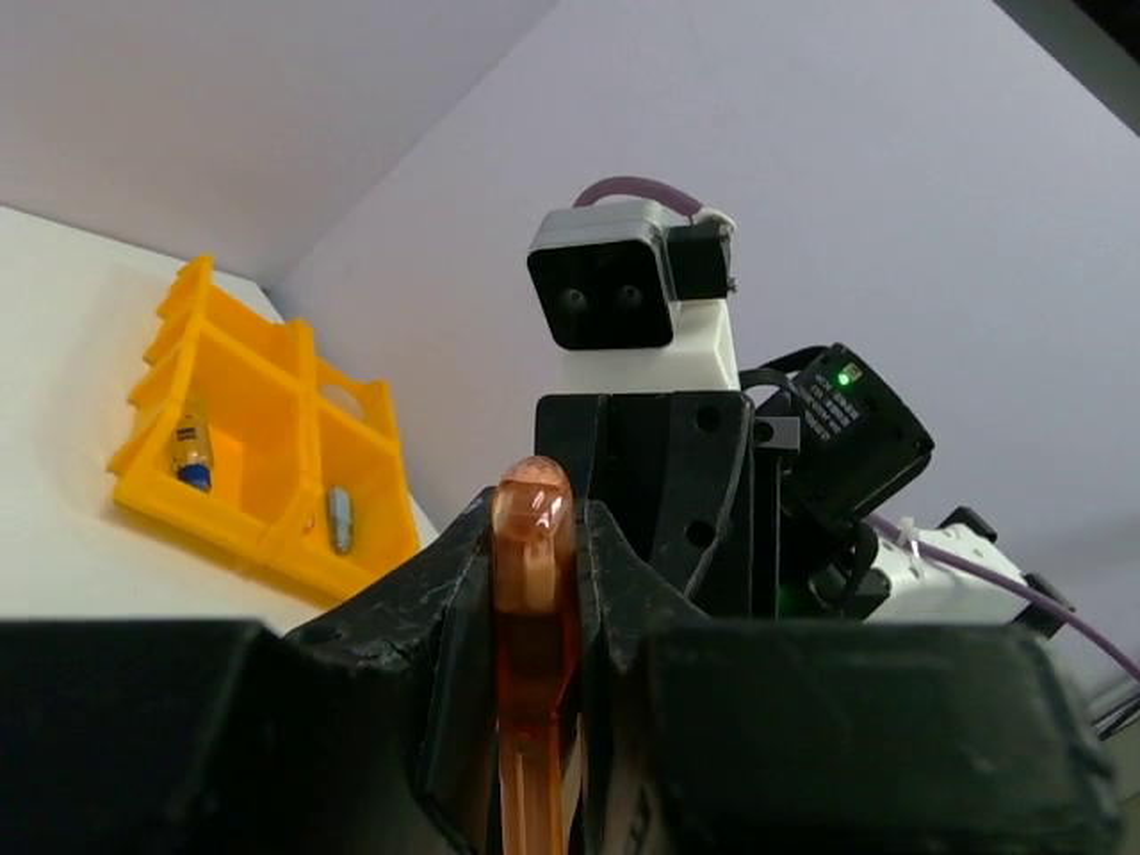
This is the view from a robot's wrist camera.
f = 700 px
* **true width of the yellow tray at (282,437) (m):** 0.244
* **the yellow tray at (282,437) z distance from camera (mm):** 612
